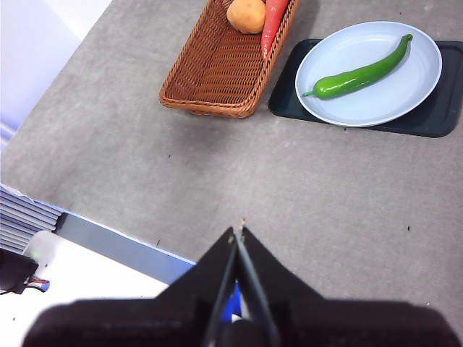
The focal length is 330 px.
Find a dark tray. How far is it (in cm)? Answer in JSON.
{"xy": [435, 118], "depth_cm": 42.4}
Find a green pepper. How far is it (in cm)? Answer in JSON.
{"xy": [330, 87], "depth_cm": 46.8}
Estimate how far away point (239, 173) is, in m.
0.500
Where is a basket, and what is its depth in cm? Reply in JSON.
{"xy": [219, 74], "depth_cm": 60.0}
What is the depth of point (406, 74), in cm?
46.4
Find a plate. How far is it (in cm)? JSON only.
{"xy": [359, 45], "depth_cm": 51.0}
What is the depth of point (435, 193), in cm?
38.6
